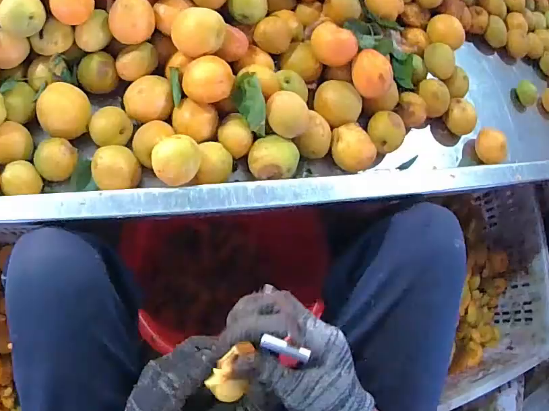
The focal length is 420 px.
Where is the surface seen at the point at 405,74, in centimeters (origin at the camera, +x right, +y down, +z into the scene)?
(17.0, -15.4, 48.0)

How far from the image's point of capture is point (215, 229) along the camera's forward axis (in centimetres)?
76.9

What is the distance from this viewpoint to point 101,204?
0.35 metres

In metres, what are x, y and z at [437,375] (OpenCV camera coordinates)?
(0.181, 0.174, 0.388)

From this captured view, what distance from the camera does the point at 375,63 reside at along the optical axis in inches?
16.90

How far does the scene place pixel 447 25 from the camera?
48.7cm

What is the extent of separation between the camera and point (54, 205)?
34.4 cm

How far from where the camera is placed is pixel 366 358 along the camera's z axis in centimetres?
40.2

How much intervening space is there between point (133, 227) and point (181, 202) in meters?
0.24

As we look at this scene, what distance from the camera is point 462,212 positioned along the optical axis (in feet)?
2.73

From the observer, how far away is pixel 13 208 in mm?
339

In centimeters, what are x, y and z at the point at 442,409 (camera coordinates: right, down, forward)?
(28.8, 31.7, 56.8)

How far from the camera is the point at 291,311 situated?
0.33 metres
